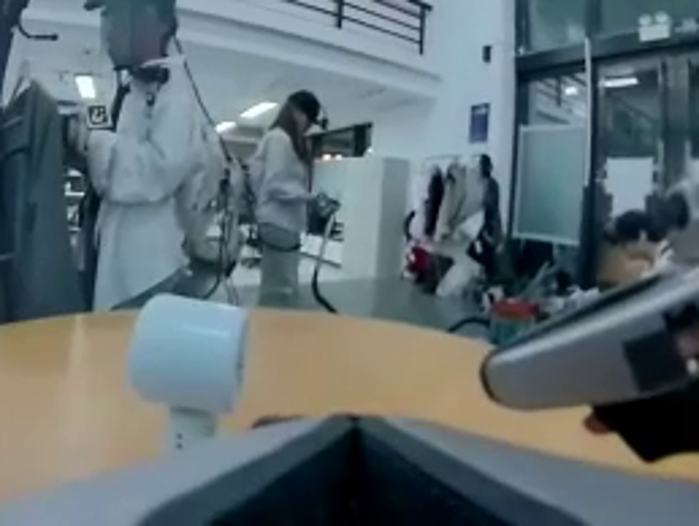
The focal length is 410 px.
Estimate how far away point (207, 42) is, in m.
3.293
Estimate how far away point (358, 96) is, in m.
4.603
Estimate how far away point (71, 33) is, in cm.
306.2
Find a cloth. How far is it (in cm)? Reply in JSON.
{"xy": [144, 166], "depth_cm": 93.4}
